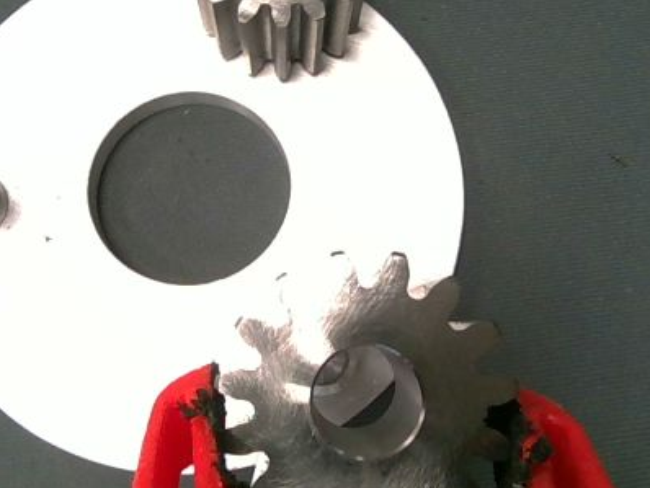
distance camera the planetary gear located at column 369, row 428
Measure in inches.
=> approximately 3.4 inches
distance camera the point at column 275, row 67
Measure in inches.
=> approximately 6.1 inches
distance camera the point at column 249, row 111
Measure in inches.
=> approximately 6.2 inches
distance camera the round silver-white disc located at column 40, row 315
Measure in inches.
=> approximately 5.6 inches
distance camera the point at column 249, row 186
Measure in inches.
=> approximately 6.3 inches
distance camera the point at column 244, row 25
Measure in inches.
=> approximately 5.3 inches
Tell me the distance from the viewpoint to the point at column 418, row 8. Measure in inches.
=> approximately 6.8 inches
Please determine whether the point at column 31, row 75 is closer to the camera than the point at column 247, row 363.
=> no
